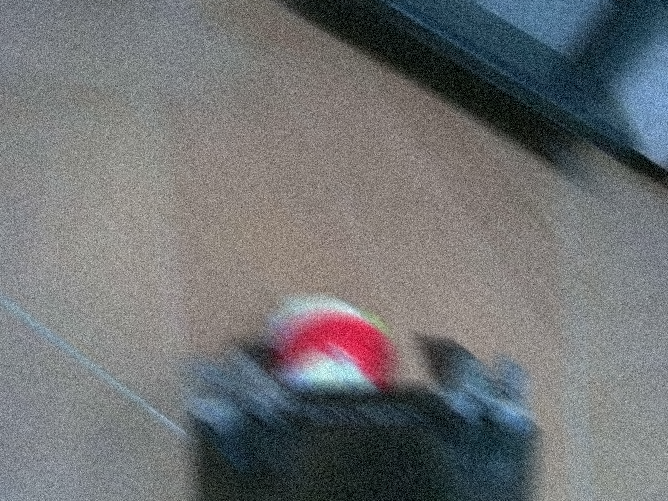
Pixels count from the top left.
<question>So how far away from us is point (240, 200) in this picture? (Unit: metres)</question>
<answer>Approx. 0.304m.</answer>
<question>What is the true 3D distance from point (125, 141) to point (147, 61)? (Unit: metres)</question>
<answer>Approx. 0.128m.</answer>
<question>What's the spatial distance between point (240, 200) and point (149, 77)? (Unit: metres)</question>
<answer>Approx. 0.160m.</answer>
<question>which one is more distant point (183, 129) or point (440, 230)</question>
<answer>Point (440, 230).</answer>
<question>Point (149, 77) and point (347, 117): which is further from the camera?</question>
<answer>Point (347, 117).</answer>
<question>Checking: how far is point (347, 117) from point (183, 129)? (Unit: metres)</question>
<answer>Approx. 0.198m.</answer>
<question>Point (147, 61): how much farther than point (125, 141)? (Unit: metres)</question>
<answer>Approx. 0.084m.</answer>
